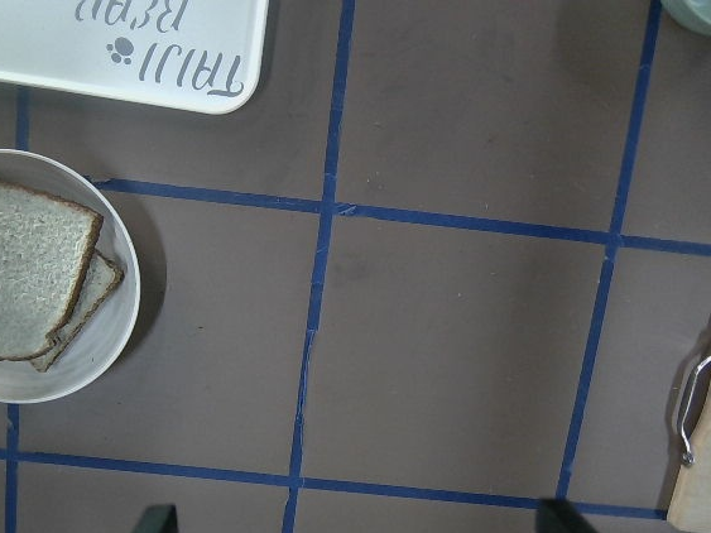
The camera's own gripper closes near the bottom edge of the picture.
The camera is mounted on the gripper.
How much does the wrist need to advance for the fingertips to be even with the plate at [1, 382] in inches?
Around 12.4 inches.
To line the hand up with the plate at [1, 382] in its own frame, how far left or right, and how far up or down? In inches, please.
Left 10.4 inches, then down 1.6 inches.
